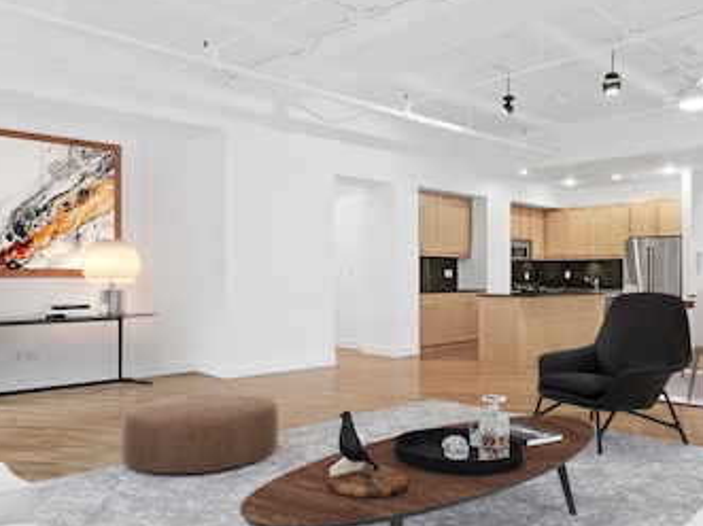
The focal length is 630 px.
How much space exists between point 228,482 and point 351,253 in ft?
21.8

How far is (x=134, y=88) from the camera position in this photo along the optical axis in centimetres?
618

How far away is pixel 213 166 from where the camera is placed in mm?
6975

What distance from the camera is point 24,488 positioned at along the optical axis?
1.89m

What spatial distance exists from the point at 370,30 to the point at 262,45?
1.22 m

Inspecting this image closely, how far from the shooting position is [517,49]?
594 cm

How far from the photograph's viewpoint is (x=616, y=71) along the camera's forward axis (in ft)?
20.8

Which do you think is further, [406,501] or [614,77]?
[614,77]

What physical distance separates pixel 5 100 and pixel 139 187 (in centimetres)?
170

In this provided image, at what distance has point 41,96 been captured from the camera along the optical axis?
5769mm

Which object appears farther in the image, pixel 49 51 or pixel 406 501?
pixel 49 51

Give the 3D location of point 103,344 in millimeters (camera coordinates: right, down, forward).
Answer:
(-2658, 891, 6980)

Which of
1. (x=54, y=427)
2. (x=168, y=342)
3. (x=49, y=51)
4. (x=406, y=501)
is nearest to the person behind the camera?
(x=406, y=501)

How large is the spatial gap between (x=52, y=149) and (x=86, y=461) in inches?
149

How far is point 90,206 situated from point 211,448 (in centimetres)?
415

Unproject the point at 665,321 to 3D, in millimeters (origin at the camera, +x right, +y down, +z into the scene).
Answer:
(2137, 397, 4152)

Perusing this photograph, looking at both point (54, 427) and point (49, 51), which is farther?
point (49, 51)

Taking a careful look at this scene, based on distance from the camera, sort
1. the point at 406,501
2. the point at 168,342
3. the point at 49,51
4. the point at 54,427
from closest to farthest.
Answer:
the point at 406,501
the point at 54,427
the point at 49,51
the point at 168,342

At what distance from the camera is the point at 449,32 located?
4894mm

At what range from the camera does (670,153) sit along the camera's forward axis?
26.1 ft

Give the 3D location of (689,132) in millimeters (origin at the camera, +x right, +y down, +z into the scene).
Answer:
(4184, -1610, 7637)

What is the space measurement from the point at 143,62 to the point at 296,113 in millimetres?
1763

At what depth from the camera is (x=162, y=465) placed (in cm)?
352
